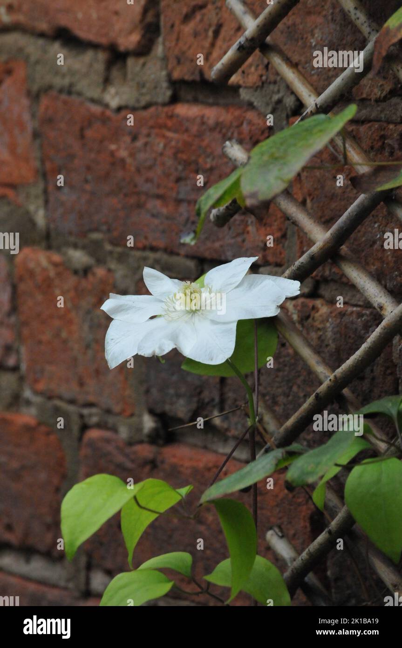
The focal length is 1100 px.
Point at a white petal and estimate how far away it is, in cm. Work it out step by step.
Position in the image: (250, 300)
Opposite edges: (207, 317), (280, 289)
Size in the image = sqrt((280 - 207)^2 + (317 - 289)^2) = 78 px
Real size ≈ 3.5 cm
Depth = focal length * real size / size in the image = 1100 * 3.5 / 78 = 49.4 cm
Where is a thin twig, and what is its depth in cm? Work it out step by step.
Position in the image: (206, 419)
Opposite edges: (167, 431), (243, 406)
Size in the image = sqrt((243 - 167)^2 + (431 - 406)^2) = 80 px
Real size ≈ 3.9 cm
Depth = focal length * real size / size in the image = 1100 * 3.9 / 80 = 53.6 cm
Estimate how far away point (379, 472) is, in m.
0.459
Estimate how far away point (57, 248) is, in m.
0.756
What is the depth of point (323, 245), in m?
0.530
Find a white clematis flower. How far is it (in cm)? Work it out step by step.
Position in the image: (192, 313)
Opposite edges: (106, 336), (299, 284)
Size in the image = sqrt((299 - 106)^2 + (336 - 284)^2) = 200 px
Real size ≈ 8.9 cm
Depth = focal length * real size / size in the image = 1100 * 8.9 / 200 = 49.0 cm
